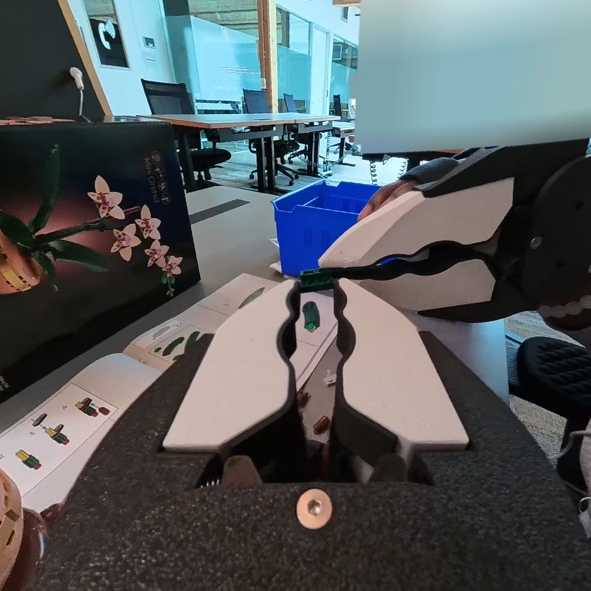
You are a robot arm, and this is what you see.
Input: If I'm looking through this camera, how far away is pixel column 7, row 121 in cm? Format: JSON
Output: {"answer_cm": 23.3}
Input: Distance of pixel column 501, row 311 from the lens in cm? Format: JSON
Output: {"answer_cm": 15.9}
Input: Please identify which of the orchid set box located at column 76, row 236 and the blue bin located at column 317, row 225 is nearest the camera. Format: JSON
Output: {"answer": "orchid set box"}
